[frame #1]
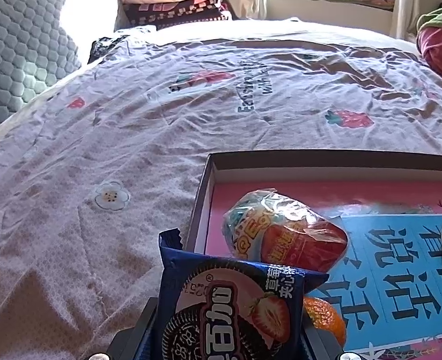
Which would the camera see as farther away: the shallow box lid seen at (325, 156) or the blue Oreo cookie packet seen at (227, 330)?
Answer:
The shallow box lid
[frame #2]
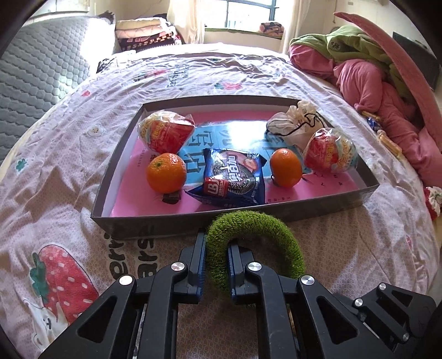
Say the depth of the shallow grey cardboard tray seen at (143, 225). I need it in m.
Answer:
0.119m
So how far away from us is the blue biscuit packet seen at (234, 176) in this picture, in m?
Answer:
0.143m
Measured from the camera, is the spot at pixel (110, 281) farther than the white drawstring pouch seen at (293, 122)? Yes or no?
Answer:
No
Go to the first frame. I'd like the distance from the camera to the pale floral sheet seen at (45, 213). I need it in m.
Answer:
0.234m
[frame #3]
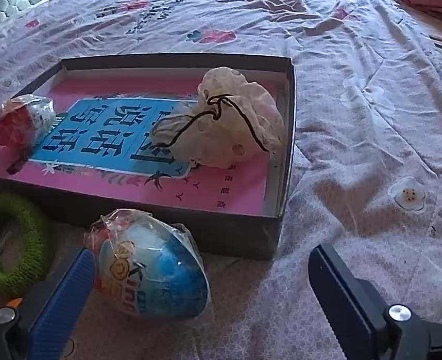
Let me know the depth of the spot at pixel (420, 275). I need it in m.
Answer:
0.168m
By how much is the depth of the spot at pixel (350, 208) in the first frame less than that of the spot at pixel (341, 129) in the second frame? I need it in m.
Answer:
0.040m
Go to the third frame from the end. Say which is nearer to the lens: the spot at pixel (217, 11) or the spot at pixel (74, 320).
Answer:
The spot at pixel (74, 320)
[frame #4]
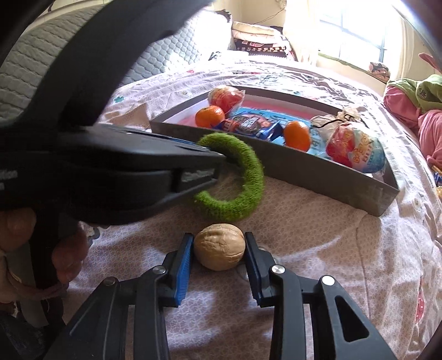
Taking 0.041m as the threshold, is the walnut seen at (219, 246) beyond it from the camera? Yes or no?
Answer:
Yes
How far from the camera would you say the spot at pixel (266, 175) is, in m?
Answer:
0.163m
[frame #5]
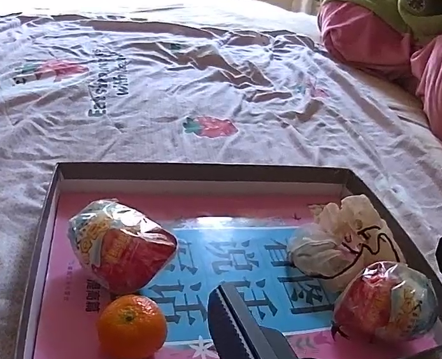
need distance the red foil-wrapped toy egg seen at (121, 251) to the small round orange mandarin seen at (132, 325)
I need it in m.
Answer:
0.051m
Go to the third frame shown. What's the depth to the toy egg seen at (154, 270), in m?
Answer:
0.130m
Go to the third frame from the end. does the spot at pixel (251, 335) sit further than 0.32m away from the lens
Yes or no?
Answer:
No
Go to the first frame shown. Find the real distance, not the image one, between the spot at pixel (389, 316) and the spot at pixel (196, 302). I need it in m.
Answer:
0.128m
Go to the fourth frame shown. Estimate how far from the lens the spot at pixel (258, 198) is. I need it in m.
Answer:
0.127m
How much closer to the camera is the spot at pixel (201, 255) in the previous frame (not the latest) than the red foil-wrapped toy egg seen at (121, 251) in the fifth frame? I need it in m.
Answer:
0.135m
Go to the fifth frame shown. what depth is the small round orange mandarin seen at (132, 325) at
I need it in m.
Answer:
0.201m
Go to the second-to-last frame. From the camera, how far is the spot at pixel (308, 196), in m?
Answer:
0.139m
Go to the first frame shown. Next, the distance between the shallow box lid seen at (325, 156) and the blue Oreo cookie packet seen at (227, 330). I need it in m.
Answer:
0.207m
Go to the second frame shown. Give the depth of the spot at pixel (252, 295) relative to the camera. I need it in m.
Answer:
0.066m
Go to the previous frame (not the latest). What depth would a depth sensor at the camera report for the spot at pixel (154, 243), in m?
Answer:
0.123m
